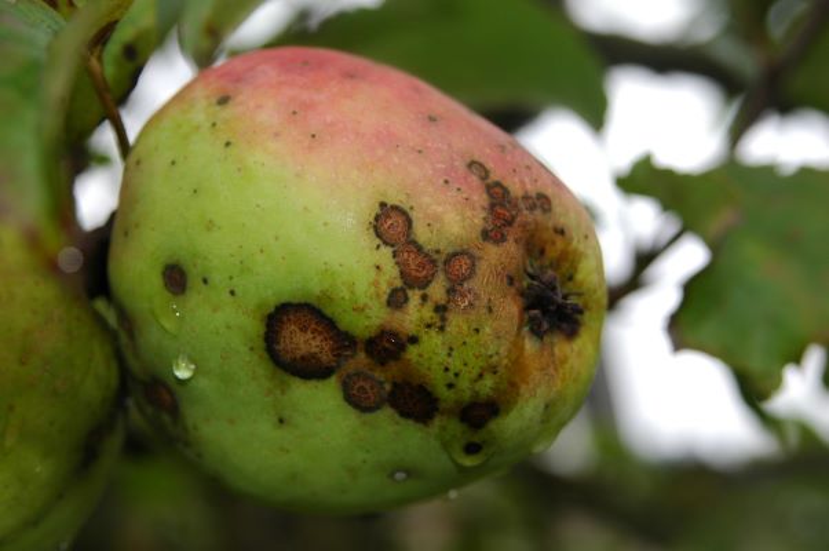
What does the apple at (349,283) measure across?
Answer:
About 6.9 cm.
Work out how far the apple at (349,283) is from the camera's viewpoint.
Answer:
Estimated at 21.6 cm.
